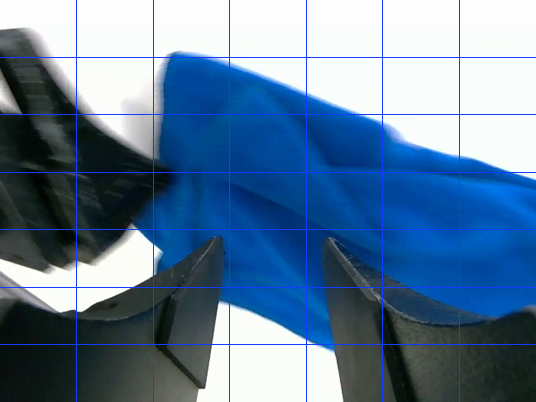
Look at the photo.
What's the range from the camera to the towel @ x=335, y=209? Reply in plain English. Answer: Judging by eye, the towel @ x=335, y=209 is 7.6 inches from the camera.
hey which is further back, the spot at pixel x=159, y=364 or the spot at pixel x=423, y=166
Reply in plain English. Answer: Between the spot at pixel x=159, y=364 and the spot at pixel x=423, y=166, the object deeper in the scene is the spot at pixel x=423, y=166.
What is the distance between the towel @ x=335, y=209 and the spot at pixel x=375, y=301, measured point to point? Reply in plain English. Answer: The 3D distance between the towel @ x=335, y=209 and the spot at pixel x=375, y=301 comes to 4.6 inches.
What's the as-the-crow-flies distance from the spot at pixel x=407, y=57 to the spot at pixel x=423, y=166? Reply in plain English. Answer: The vector from the spot at pixel x=407, y=57 to the spot at pixel x=423, y=166 has a length of 2.4 inches.
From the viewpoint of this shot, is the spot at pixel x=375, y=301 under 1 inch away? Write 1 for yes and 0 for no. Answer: 0
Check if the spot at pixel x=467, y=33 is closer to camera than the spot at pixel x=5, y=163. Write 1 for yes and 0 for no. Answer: 0
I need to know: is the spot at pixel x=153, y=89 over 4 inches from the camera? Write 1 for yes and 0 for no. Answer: 1
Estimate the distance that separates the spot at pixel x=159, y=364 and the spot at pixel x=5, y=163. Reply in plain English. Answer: The real-world distance between the spot at pixel x=159, y=364 and the spot at pixel x=5, y=163 is approximately 4.6 inches.
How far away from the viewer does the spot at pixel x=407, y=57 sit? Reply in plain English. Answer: The spot at pixel x=407, y=57 is at a depth of 7.0 inches.
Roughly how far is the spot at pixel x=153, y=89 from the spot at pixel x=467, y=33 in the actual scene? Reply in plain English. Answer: In the real scene, the spot at pixel x=153, y=89 and the spot at pixel x=467, y=33 are separated by 7.7 inches, point to point.
